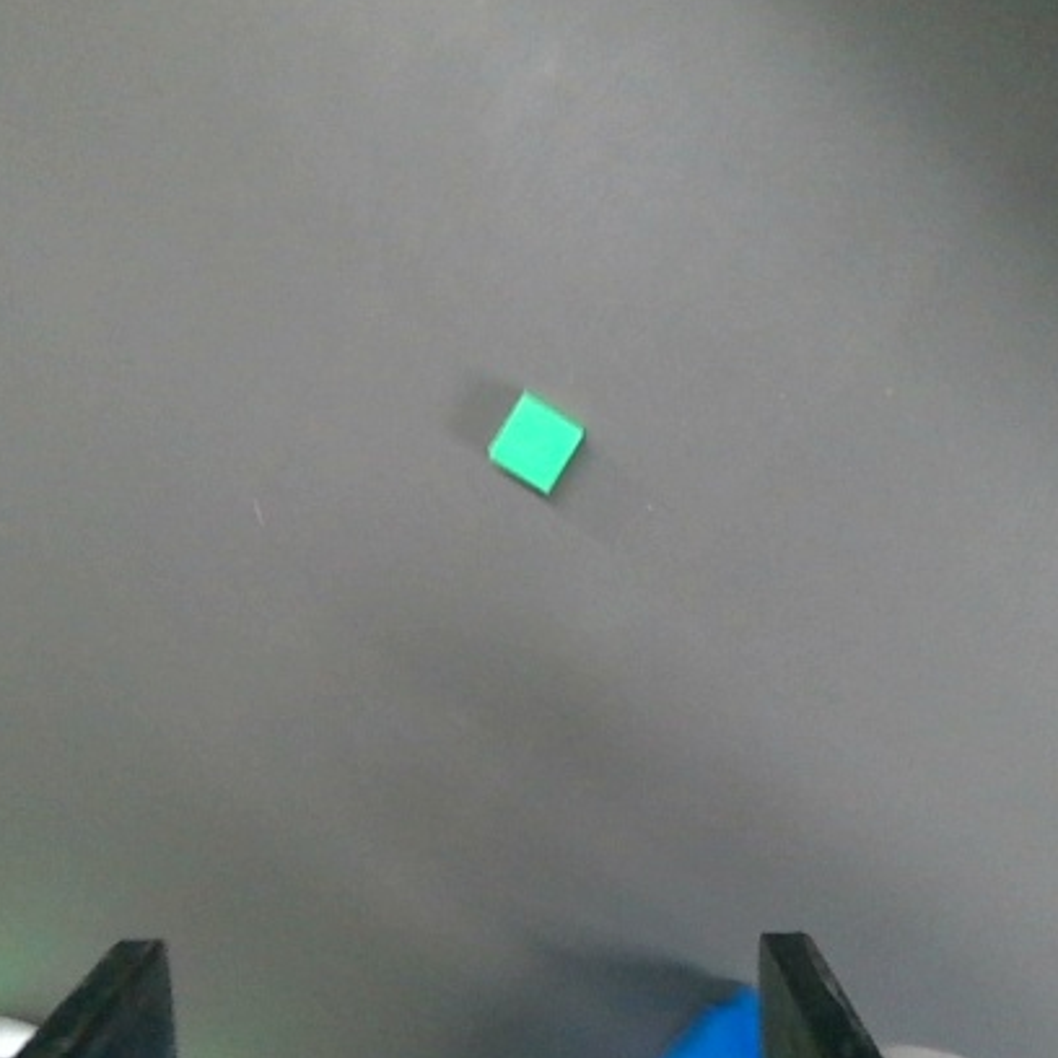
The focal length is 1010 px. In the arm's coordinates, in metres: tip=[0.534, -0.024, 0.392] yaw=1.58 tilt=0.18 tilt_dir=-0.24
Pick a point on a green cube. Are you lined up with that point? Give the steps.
Green cube: at (538, 442)
Spot straight below the gripper: (545, 546)
Error right in the picture: about -0.002 m
Error up in the picture: about 0.057 m
Picture right, in the arm's axes = (cos(yaw), sin(yaw)) = (cos(1.58), sin(1.58)) = (-0.009, 1.000)
Picture up, in the arm's axes = (-sin(yaw), cos(yaw)) = (-1.000, -0.009)
Move = error right * picture right + error up * picture up = -0.002 * (-0.009, 1.000) + 0.057 * (-1.000, -0.009) = (-0.057, -0.003) m
New position = tip + move = (0.534, -0.024) + (-0.057, -0.003) = (0.477, -0.027) m
Length of the move = sqrt((-0.057)^2 + (-0.003)^2) = 0.057 m
Lined up (within 0.02 m)? 0.057 >= 0.02, so no
